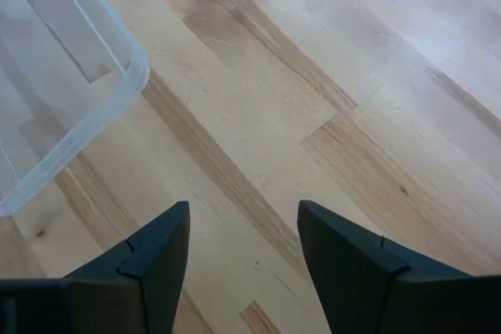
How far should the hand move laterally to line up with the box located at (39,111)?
left: 14.0 cm
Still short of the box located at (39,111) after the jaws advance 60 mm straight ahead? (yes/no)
yes
